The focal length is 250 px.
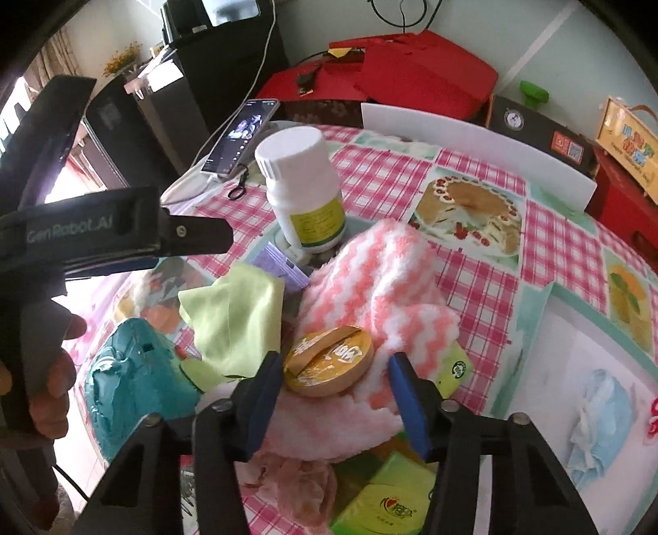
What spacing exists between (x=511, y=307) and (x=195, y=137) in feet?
2.49

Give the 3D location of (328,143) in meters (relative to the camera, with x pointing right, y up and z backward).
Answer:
(-0.007, 0.210, -0.318)

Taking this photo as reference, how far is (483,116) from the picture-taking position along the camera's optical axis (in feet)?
0.85

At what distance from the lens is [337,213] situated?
19.5 centimetres

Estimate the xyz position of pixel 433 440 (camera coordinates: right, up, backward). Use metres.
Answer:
(0.031, -0.046, -0.064)

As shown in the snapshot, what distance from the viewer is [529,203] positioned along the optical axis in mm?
214

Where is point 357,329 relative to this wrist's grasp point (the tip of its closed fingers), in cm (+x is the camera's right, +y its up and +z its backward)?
(1.2, 1.6, -0.2)

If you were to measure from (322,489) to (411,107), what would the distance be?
0.46 meters

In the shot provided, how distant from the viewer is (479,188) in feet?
0.77

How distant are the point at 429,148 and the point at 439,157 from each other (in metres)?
0.02

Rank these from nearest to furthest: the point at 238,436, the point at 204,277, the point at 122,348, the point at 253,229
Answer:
the point at 238,436 → the point at 122,348 → the point at 204,277 → the point at 253,229

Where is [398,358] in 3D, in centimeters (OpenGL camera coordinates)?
(2.9, -3.0, -10.8)

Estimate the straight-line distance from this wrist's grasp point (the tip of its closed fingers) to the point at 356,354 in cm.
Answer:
1.7

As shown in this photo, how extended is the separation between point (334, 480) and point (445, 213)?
0.24 m

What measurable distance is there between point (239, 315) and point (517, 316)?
0.705 ft

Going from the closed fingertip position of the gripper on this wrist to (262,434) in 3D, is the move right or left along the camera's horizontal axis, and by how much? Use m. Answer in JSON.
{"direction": "left", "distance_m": 0.027}

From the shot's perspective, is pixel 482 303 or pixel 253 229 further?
pixel 253 229

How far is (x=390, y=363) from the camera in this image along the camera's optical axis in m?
0.11

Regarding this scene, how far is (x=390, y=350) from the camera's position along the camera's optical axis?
0.397ft

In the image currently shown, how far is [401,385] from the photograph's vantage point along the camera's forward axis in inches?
3.80

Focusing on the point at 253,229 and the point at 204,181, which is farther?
the point at 204,181

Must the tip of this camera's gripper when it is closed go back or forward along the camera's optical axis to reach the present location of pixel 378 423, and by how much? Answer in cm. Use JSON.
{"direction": "back", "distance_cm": 2.4}

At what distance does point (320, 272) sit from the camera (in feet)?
0.64

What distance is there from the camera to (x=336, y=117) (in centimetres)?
50.2

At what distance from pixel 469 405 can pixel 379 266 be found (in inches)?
4.39

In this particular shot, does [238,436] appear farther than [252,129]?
No

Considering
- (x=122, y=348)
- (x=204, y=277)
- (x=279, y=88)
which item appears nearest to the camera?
(x=122, y=348)
